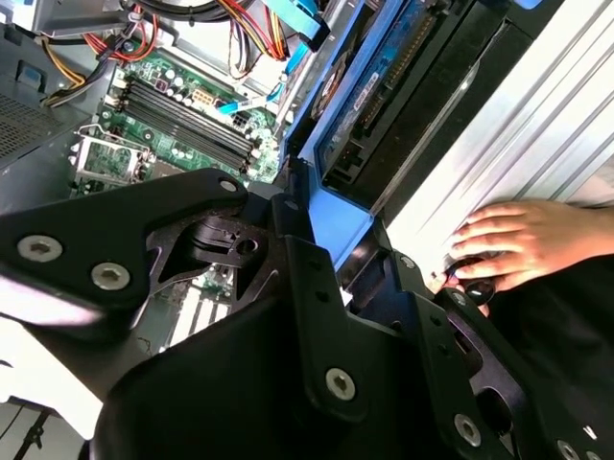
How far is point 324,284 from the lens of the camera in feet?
0.281

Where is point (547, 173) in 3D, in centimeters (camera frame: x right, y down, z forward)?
(28.4, -6.4, 44.2)

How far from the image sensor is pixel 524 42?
0.214 m

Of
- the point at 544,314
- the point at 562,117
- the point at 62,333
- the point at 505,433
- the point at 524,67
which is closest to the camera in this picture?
the point at 62,333

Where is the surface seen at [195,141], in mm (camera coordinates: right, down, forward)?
(-114, -90, 391)

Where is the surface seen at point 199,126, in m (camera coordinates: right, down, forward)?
(-0.108, -0.103, 0.384)

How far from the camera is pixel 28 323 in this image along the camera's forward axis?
0.202ft

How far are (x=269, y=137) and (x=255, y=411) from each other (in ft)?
1.172

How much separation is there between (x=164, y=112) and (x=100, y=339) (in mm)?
353

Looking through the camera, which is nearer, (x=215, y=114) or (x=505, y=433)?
(x=505, y=433)

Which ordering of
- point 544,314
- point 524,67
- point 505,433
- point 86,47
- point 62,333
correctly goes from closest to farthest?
point 62,333
point 505,433
point 86,47
point 524,67
point 544,314

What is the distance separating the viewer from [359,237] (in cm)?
14.0

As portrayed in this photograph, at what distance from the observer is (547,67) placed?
0.384 metres

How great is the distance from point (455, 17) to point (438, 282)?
415 millimetres

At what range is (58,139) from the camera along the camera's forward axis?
338 mm

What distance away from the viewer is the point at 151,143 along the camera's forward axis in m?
0.397

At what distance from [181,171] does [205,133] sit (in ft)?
0.170

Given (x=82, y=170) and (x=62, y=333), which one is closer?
(x=62, y=333)

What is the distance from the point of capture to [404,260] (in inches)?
4.89

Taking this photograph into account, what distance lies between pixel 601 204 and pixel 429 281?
24.7cm

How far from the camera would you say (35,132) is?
0.319 metres

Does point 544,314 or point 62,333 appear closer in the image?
point 62,333

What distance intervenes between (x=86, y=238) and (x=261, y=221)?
0.049 metres
